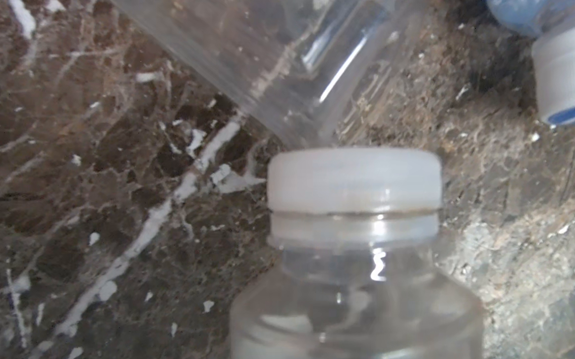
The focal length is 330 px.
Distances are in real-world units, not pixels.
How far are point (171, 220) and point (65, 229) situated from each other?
0.145 ft

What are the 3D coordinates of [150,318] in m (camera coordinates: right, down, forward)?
(-0.054, 0.053, 0.144)

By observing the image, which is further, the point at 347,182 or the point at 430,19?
the point at 430,19

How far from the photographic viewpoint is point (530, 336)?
0.112 m

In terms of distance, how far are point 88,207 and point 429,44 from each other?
15.4cm

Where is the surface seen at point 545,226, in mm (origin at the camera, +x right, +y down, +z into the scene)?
(103, 17, 115)

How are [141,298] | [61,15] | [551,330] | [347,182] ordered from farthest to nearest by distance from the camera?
1. [61,15]
2. [141,298]
3. [551,330]
4. [347,182]

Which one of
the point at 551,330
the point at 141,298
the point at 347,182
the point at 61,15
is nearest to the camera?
the point at 347,182

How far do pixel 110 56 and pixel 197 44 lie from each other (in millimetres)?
37

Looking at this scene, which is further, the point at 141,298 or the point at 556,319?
the point at 141,298

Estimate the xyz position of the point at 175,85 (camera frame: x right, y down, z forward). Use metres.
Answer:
(-0.044, -0.036, 0.152)

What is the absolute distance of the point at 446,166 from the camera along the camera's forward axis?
0.126 metres

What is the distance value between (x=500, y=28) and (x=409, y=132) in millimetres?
55

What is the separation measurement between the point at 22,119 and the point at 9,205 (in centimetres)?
3.4

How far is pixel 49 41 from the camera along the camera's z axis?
16.6cm

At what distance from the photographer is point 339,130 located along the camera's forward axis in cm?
13.6

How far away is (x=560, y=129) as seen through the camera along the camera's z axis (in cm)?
11.8

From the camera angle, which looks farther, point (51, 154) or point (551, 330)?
point (51, 154)

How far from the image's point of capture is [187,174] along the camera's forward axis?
14.7 centimetres

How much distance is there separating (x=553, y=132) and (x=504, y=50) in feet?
0.123

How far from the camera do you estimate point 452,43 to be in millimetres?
131

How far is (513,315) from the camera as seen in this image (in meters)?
0.114

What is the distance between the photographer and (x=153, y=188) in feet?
0.490
